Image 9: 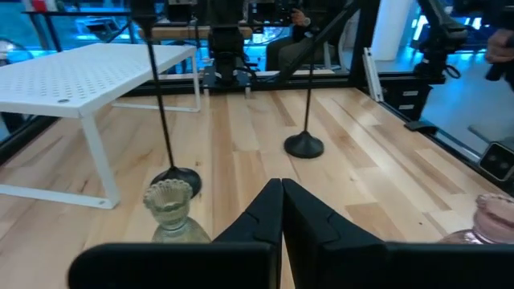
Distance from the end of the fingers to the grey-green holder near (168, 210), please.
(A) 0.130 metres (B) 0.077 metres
A
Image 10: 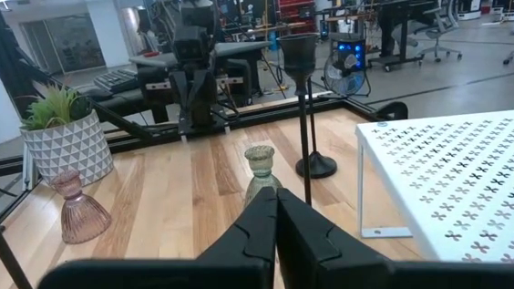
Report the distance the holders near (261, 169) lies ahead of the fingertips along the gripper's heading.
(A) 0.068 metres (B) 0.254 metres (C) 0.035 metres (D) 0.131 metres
B
